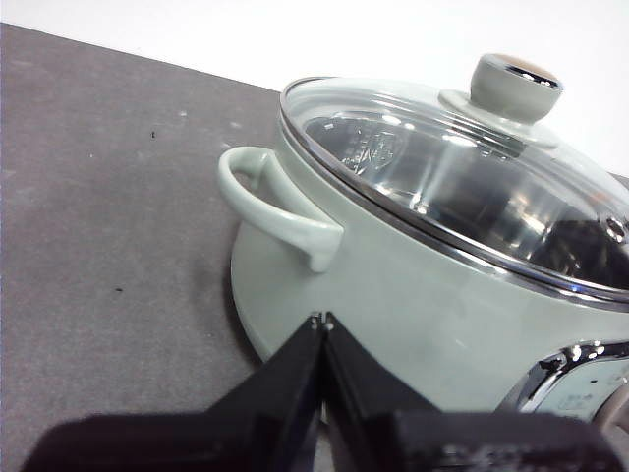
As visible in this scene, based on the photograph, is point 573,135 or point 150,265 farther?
point 573,135

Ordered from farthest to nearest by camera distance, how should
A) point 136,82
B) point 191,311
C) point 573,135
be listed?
point 573,135 → point 136,82 → point 191,311

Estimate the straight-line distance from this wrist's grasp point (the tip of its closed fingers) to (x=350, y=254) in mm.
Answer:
69

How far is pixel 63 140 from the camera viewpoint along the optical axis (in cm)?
40.8

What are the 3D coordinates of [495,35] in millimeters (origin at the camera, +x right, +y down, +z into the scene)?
(282, -326, 729)

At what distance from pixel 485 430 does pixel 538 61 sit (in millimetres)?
852

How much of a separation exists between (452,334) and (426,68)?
0.654 m

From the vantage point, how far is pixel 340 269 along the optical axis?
7.95 inches

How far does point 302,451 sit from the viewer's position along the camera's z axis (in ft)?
0.310

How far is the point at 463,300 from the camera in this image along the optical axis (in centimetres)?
18.2

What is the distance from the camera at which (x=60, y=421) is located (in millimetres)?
211

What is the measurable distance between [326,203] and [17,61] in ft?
1.689

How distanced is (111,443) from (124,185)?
0.363 metres

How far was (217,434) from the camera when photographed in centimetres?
5.4

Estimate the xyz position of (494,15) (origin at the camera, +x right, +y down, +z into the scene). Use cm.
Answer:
(27.3, -35.0, 71.0)

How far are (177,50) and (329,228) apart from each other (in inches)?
23.39

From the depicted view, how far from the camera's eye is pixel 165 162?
430 millimetres

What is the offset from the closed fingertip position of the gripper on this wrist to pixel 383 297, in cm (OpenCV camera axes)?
(2.7, 0.0, 6.2)

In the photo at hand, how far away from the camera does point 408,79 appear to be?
0.752 meters

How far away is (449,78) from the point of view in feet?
2.495

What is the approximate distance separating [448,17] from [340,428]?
74.7 centimetres

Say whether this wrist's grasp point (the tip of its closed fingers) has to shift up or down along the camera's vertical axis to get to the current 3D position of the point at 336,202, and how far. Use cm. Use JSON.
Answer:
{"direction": "up", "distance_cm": 4.2}

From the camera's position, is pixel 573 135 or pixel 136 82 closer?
pixel 136 82

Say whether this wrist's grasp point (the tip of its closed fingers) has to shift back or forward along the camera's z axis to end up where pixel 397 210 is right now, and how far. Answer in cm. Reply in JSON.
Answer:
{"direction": "forward", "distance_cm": 4.9}

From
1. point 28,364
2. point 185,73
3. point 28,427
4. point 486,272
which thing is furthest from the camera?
point 185,73

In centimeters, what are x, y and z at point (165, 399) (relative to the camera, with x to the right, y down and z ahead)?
(-8.2, 8.6, 23.6)
